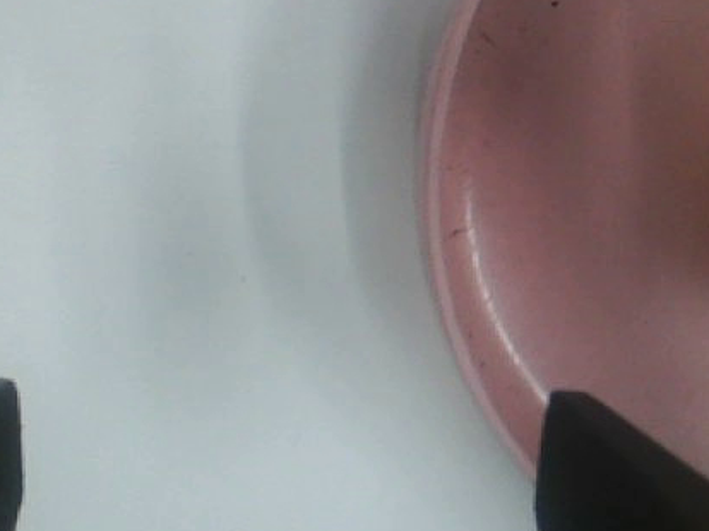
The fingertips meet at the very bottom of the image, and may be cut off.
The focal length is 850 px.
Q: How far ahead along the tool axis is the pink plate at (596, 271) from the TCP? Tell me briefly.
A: 109 mm.
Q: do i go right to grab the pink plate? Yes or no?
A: Yes.
